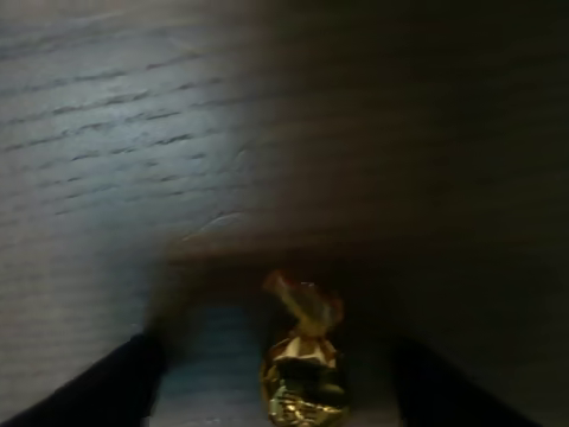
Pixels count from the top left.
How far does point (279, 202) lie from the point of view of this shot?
approx. 89 mm
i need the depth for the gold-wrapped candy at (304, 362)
approx. 87 mm
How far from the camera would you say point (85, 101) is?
approx. 81 mm
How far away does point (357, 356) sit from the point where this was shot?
approx. 101 mm
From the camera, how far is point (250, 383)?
approx. 102 mm
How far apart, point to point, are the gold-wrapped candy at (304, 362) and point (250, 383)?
approx. 24 mm
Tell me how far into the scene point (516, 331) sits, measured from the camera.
approx. 101 mm
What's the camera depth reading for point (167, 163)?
approx. 86 mm
